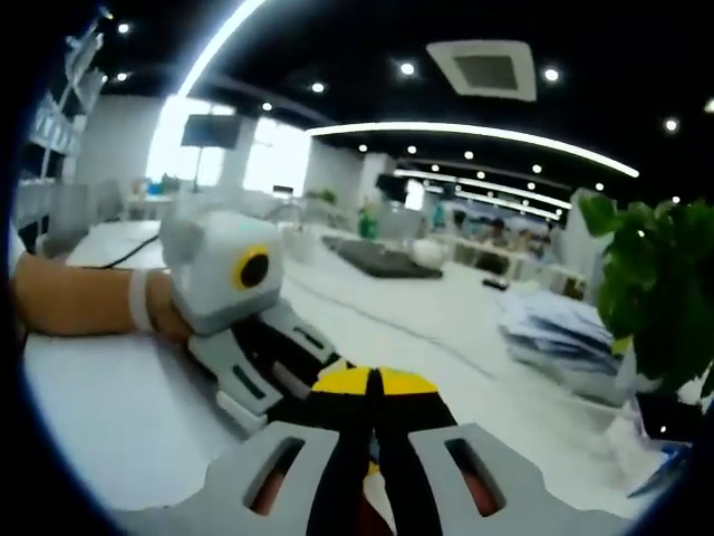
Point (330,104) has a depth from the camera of 3.8m.
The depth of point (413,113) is 3.6m.
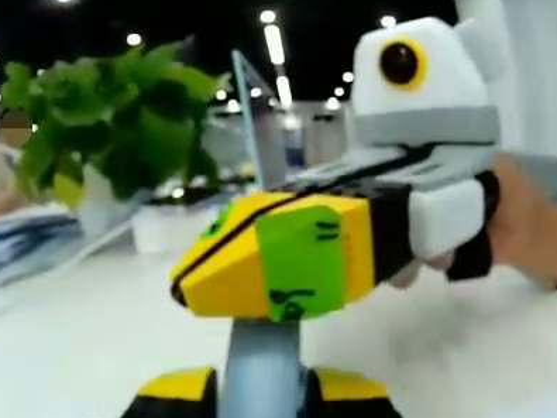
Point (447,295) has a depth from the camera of 0.2m.
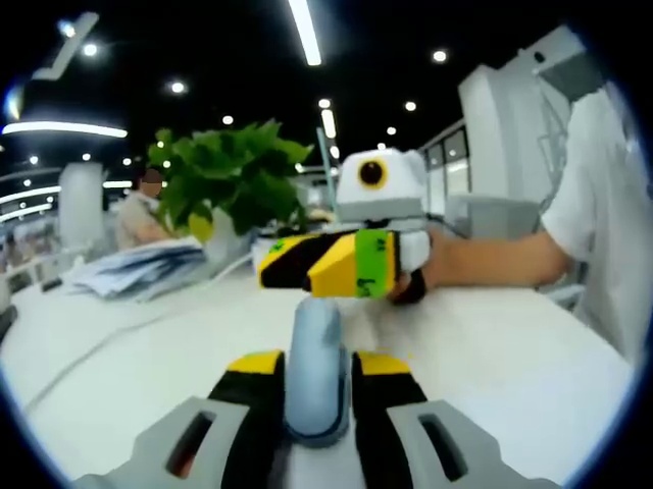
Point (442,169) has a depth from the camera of 4.1m.
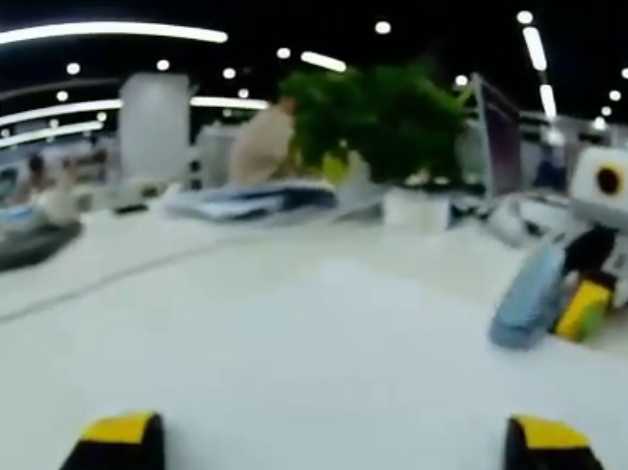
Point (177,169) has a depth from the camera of 5.0m.
